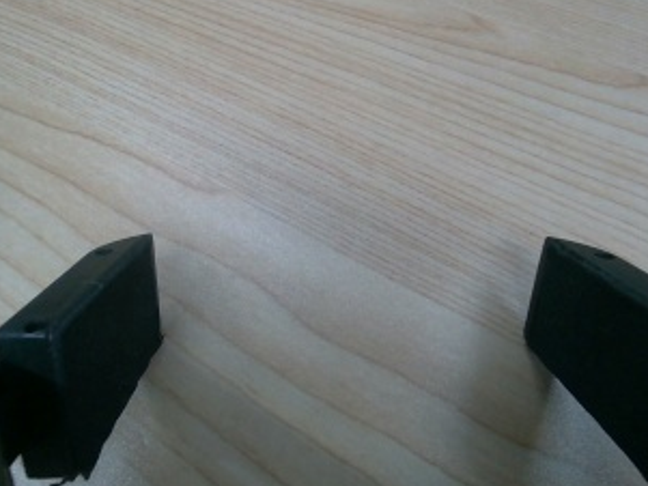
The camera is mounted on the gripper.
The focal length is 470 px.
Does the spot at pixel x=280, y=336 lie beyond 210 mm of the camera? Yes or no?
no
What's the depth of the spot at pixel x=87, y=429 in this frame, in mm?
about 63 mm
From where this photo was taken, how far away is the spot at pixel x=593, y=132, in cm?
about 13.2 cm
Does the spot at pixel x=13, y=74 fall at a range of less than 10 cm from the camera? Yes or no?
no
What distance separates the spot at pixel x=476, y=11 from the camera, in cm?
about 15.3 cm
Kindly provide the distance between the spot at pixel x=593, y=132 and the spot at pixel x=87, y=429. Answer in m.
about 0.138 m
